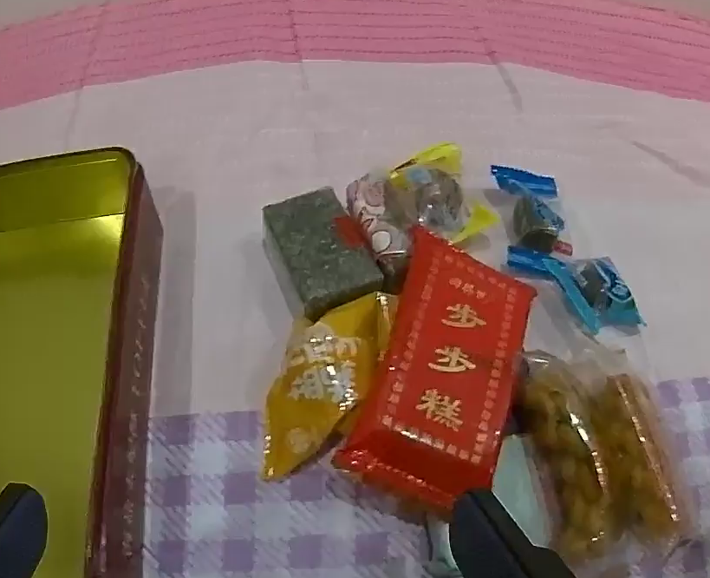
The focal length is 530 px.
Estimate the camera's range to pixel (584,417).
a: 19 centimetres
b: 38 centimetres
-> a
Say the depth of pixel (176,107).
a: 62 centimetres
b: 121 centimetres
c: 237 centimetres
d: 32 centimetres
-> d
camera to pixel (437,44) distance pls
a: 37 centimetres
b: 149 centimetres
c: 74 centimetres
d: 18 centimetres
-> a
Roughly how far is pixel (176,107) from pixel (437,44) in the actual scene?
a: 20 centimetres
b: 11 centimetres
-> a
